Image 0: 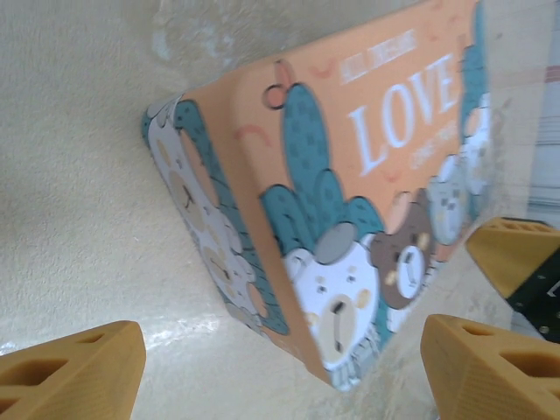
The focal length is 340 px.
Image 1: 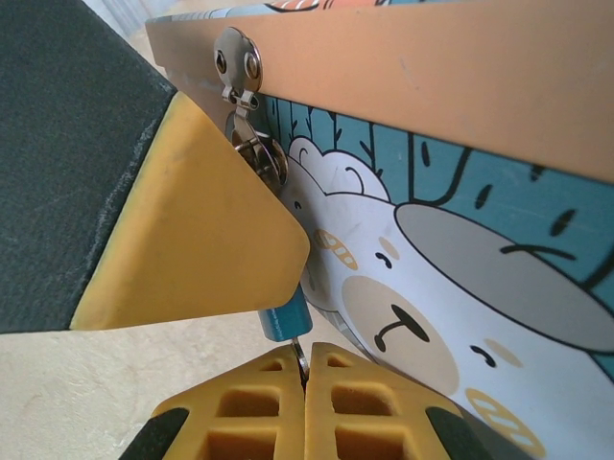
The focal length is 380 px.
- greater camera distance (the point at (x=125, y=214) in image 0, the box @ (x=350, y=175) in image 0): point at (x=125, y=214) in image 0
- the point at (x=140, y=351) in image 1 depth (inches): 8
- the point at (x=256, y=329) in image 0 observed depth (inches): 7
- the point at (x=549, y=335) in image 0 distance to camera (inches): 9
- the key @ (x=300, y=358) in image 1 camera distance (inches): 3
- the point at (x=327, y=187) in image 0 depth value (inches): 5
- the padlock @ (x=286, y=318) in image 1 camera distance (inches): 3
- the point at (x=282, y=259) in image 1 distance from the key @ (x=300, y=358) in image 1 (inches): 1
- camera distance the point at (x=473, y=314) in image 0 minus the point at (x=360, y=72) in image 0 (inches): 13
